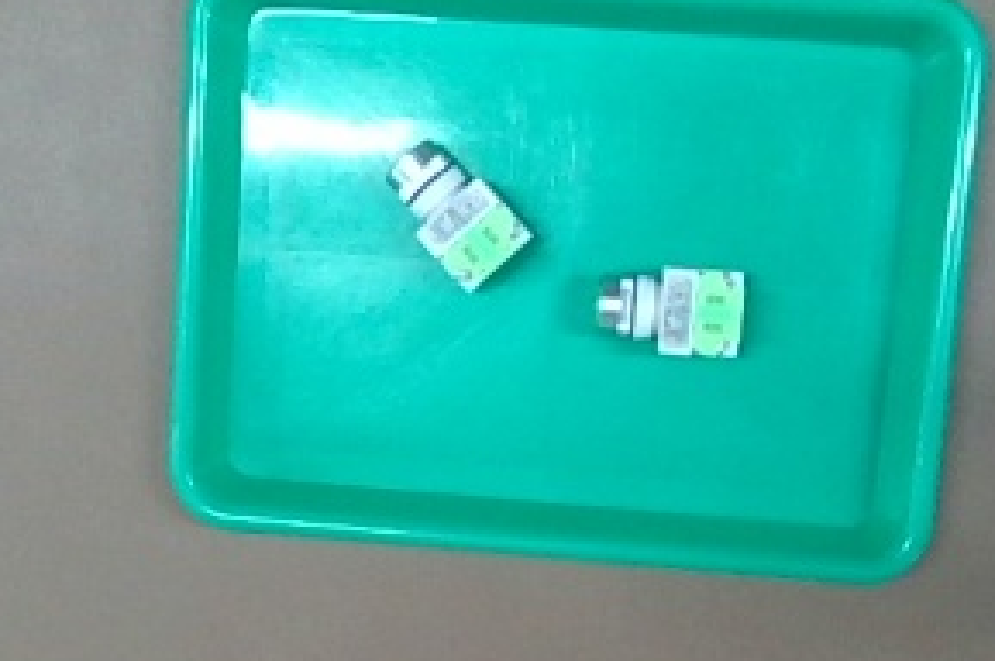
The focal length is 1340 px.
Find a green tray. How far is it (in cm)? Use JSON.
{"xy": [762, 129], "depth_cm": 58.4}
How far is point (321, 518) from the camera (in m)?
0.60
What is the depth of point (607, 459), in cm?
60.9
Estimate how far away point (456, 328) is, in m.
0.61
